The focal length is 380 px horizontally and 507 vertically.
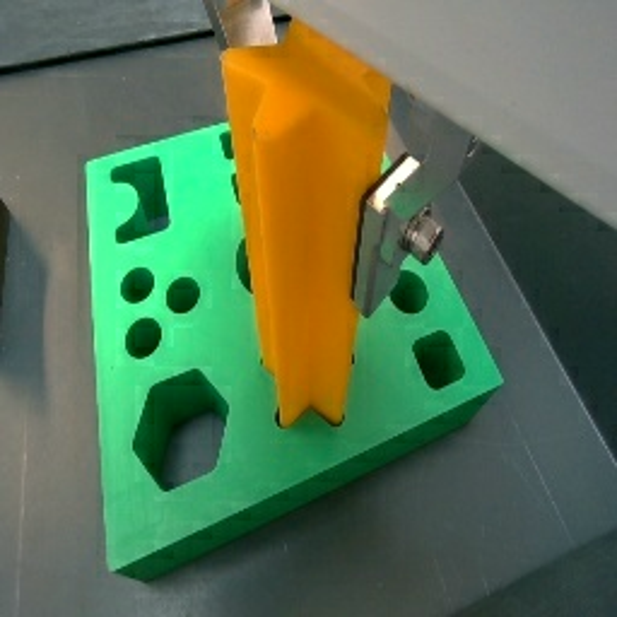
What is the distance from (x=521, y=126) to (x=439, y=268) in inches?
7.96

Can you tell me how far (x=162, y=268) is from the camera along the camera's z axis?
0.252m

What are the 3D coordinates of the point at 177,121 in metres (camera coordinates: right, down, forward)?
(-0.129, -0.146, 0.389)

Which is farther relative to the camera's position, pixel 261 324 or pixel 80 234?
pixel 80 234

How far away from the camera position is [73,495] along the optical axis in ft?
0.788

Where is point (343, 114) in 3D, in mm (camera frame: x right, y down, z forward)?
(11, -39, 102)

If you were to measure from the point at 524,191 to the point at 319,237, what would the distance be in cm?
24.0

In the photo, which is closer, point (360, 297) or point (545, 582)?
point (360, 297)

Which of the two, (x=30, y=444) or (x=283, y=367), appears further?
(x=30, y=444)

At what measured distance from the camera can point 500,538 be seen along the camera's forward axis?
233 mm

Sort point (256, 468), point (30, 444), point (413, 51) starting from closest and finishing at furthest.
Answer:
point (413, 51)
point (256, 468)
point (30, 444)

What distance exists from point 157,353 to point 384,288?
150 mm

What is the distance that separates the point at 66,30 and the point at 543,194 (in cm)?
49.7

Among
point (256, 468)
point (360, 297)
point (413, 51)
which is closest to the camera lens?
point (413, 51)

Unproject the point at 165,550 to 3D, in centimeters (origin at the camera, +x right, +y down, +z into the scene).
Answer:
(-6.9, 9.2, 18.9)

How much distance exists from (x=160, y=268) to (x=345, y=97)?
18.5 cm

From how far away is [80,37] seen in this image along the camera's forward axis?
16.63 inches

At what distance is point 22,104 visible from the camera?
397 mm

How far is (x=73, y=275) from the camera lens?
309 millimetres

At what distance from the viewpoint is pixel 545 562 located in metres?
0.228

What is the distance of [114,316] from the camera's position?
0.237 metres

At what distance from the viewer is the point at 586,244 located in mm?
255

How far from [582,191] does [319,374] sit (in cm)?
13.9
